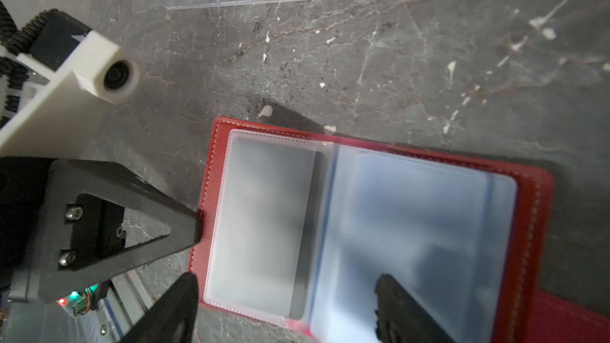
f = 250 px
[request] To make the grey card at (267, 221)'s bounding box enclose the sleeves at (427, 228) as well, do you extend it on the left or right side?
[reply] right
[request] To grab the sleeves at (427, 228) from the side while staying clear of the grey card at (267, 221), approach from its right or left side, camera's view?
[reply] right
